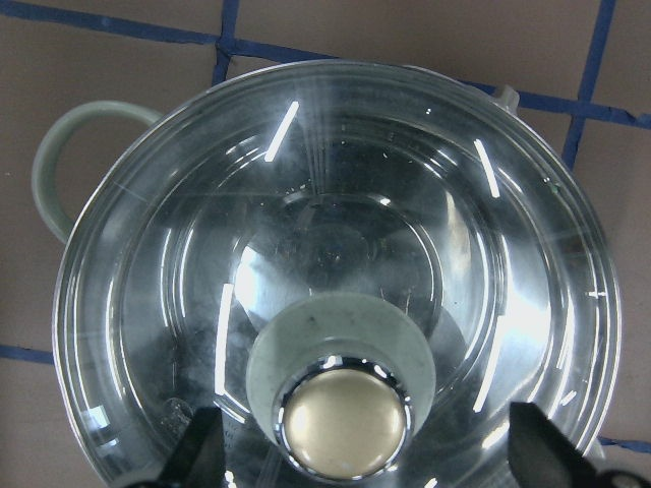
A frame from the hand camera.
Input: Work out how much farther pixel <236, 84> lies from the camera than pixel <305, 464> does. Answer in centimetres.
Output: 4 centimetres
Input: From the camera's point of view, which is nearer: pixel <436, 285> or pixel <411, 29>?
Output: pixel <436, 285>
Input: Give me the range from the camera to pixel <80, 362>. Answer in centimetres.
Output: 20 centimetres
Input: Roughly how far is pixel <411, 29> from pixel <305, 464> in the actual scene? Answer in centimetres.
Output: 27 centimetres
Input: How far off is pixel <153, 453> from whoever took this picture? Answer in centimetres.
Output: 22 centimetres
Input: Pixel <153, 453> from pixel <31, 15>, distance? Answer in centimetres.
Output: 29 centimetres
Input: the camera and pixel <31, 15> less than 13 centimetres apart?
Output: no
